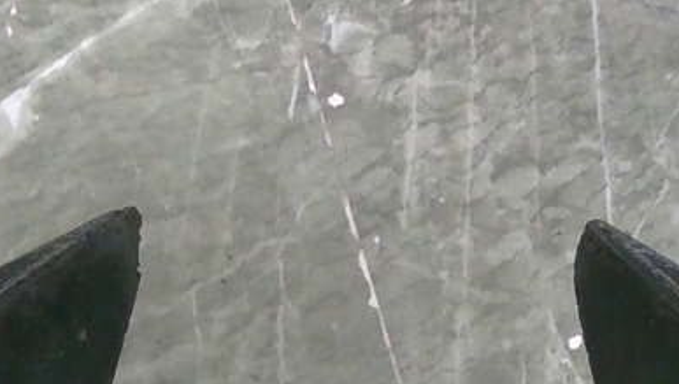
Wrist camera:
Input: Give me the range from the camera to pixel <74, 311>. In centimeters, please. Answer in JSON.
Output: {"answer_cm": 12.3}
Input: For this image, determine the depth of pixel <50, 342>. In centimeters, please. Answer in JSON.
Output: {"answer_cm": 11.4}
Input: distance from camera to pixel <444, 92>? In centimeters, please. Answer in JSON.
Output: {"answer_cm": 33.9}
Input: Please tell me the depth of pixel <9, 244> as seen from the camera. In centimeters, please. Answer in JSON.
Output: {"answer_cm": 25.1}
